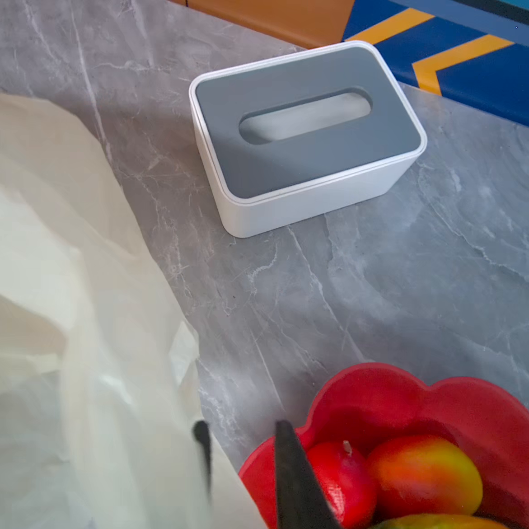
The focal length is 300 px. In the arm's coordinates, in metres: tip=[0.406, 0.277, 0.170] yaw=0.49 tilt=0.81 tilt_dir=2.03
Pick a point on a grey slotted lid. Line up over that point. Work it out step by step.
Grey slotted lid: at (307, 136)
Spot straight below the gripper: (237, 400)
Offset right in the picture ≈ 0.055 m
Offset up in the picture ≈ 0.190 m
Picture right, in the arm's axes = (cos(yaw), sin(yaw)) = (cos(0.49), sin(0.49)) = (0.882, 0.471)
Picture up, in the arm's axes = (-sin(yaw), cos(yaw)) = (-0.471, 0.882)
Move = offset right × picture right + offset up × picture up = 0.055 × (0.882, 0.471) + 0.190 × (-0.471, 0.882) = (-0.041, 0.193) m
Goal = tip + move = (0.406, 0.277) + (-0.041, 0.193) = (0.365, 0.470) m
Distance to move = √((-0.041)² + 0.193²) = 0.197 m
Lined up already (within 0.02 m)? 0.197 ≥ 0.02, so no
